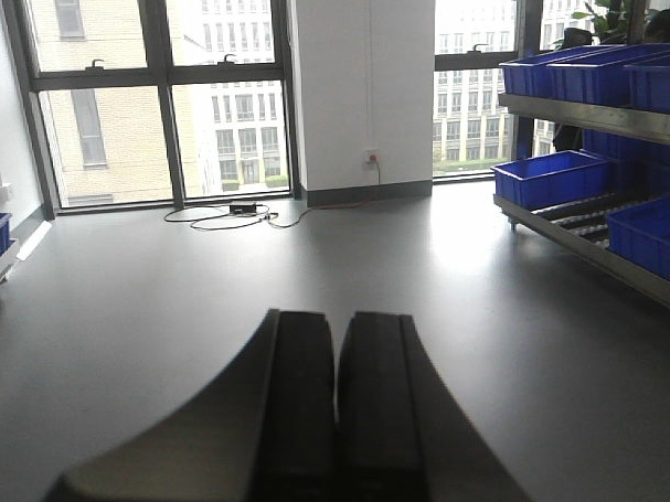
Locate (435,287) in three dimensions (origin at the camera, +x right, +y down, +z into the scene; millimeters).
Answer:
(420, 151, 2281)

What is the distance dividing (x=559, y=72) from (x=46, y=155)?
295.5 centimetres

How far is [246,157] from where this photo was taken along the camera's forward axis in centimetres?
362.7

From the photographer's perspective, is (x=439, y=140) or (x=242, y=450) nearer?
(x=242, y=450)

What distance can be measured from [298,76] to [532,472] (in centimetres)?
258.3

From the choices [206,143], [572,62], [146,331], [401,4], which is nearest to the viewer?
[146,331]

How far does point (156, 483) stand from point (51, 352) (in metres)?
2.131

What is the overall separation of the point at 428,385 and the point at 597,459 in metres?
1.494

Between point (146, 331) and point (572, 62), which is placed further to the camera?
point (572, 62)

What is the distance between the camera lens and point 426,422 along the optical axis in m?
0.088

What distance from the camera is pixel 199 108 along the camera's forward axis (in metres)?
3.477

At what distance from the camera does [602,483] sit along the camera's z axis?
1.296 m

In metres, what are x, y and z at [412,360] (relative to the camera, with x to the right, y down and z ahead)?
(0.014, 0.020, 0.102)

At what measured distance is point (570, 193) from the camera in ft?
8.239

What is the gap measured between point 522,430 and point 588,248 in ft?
3.120

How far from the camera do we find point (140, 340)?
1.977 m

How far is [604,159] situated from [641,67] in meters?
0.935

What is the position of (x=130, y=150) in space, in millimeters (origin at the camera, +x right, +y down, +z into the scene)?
(-1327, -655, 3488)

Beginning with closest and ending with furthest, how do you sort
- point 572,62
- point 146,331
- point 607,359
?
point 607,359 → point 146,331 → point 572,62

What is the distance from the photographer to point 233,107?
351.0cm

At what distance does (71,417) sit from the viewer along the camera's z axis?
1.583 m

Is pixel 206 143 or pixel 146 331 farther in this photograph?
pixel 206 143

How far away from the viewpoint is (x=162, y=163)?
3.545m
